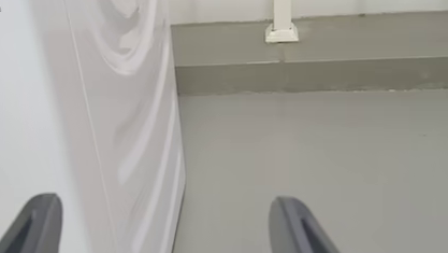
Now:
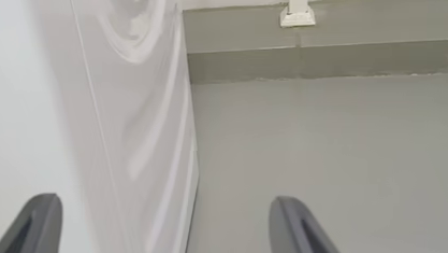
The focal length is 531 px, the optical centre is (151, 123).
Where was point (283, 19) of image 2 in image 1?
[267, 36]
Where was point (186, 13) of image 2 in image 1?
[174, 27]
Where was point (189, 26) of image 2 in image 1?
[177, 40]
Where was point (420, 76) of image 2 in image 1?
[398, 92]
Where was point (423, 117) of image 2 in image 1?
[399, 131]
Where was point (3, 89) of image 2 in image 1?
[7, 98]
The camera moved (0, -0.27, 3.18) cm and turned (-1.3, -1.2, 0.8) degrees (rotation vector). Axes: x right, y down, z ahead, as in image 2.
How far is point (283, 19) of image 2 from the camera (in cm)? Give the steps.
In image 1: (267, 36)
Lens distortion: small
With the camera's turn undone = (267, 36) rotated by (1.3, 1.2, -0.8) degrees = (278, 21)
Shift in x = 278 − 283 = -5 px, too small to triangulate
Depth by eye ≈ 96.2 cm
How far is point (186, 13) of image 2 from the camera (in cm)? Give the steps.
In image 1: (174, 27)
Lens distortion: small
With the camera's turn undone = (174, 27) rotated by (1.3, 1.2, -0.8) degrees = (184, 14)
Shift in x = 184 − 186 = -2 px, too small to triangulate
Depth by eye ≈ 105.5 cm
